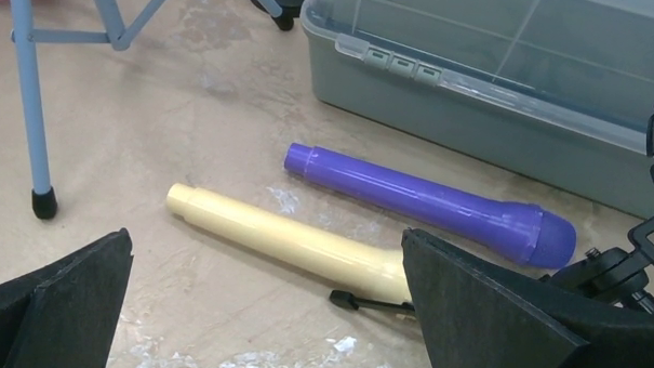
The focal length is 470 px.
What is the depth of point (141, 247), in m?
0.39
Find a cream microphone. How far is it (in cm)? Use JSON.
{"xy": [361, 266], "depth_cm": 34.1}
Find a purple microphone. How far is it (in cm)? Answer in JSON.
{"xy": [515, 227], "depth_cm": 35.3}
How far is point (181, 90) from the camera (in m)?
0.48
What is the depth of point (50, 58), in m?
0.51
